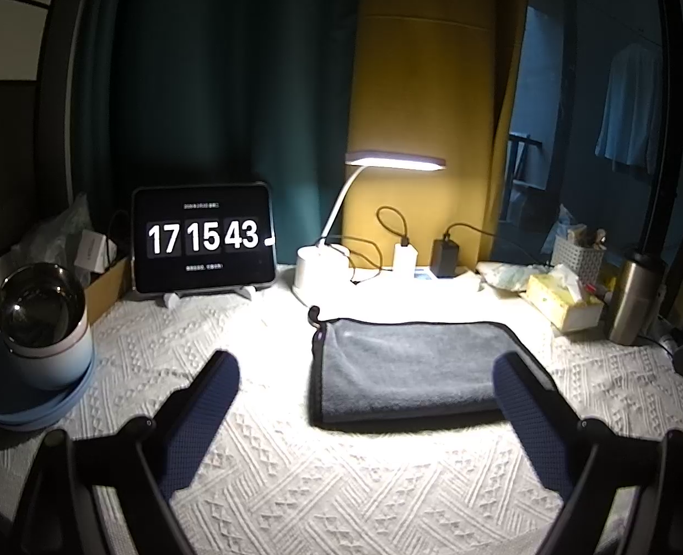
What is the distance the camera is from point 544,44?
1.714 meters

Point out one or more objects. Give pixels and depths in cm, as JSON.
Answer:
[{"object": "white desk lamp", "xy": [314, 273], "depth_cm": 55.6}, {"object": "tablet clock", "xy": [203, 239], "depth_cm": 53.0}, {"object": "white patterned tablecloth", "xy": [311, 487], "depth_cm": 25.4}, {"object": "grey towel", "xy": [410, 371], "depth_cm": 39.6}]

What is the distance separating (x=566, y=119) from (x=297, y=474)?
2.537 m

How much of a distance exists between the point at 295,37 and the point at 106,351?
562 millimetres

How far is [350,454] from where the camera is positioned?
0.292 meters

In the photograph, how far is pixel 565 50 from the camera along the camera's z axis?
5.189 feet

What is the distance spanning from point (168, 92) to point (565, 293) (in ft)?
2.493

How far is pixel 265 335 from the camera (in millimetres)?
455

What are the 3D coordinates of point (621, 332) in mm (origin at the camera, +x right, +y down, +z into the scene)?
(483, 103, 432)

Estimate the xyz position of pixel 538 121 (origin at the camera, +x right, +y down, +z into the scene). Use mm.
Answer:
(1459, -1155, 2008)

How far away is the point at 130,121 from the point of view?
1.558 feet

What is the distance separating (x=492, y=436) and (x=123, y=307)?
21.59 inches

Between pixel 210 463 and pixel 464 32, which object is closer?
pixel 210 463

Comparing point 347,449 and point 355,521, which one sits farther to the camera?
point 347,449

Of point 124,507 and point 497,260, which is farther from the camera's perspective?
point 497,260

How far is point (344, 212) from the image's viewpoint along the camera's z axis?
2.050ft

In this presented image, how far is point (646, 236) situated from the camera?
0.841 meters

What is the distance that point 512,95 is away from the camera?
0.475 meters
